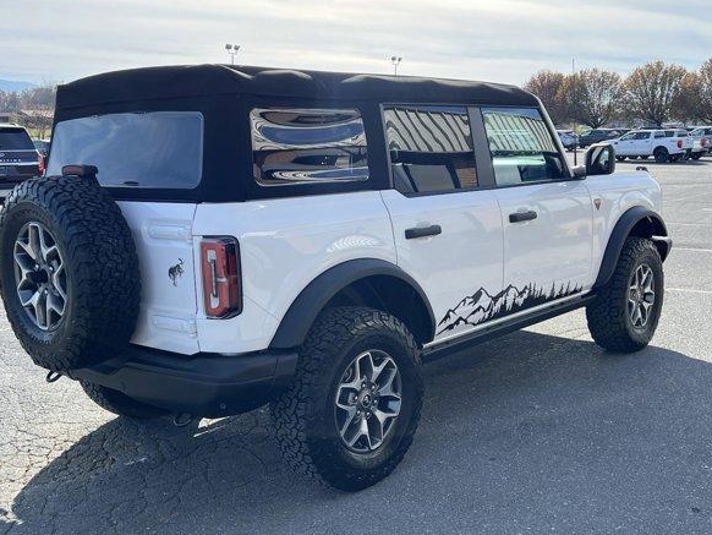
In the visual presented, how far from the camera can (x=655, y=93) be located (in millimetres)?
71201

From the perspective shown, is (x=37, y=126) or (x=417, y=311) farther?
(x=37, y=126)

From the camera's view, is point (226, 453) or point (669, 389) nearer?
point (226, 453)

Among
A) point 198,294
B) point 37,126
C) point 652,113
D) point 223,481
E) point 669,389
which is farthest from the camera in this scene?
point 652,113

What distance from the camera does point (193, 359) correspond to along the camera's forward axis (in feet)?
10.5

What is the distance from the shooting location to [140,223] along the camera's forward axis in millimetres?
3267

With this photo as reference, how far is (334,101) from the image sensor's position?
367 centimetres

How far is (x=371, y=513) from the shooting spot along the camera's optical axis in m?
3.38

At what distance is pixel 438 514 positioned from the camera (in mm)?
3344

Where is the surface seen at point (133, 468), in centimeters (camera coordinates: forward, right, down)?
(387, -115, 104)

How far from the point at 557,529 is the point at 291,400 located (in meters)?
1.26

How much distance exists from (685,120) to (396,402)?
7572 centimetres

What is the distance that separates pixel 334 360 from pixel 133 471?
131cm

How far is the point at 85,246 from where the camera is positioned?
3064 millimetres

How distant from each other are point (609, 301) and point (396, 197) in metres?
2.30

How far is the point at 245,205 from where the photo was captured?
10.3 feet

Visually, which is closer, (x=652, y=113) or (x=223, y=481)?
(x=223, y=481)

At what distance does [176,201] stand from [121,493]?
145cm

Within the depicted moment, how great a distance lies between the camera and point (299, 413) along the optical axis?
3293 mm

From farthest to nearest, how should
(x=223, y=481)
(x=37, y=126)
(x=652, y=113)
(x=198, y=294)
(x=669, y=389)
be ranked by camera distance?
(x=652, y=113) > (x=37, y=126) > (x=669, y=389) > (x=223, y=481) > (x=198, y=294)

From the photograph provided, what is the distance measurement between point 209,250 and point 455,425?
201cm

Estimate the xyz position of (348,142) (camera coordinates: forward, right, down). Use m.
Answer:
(3.72, -0.04, -0.62)

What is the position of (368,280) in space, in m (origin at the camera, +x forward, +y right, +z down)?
(3.70, 0.06, 0.07)
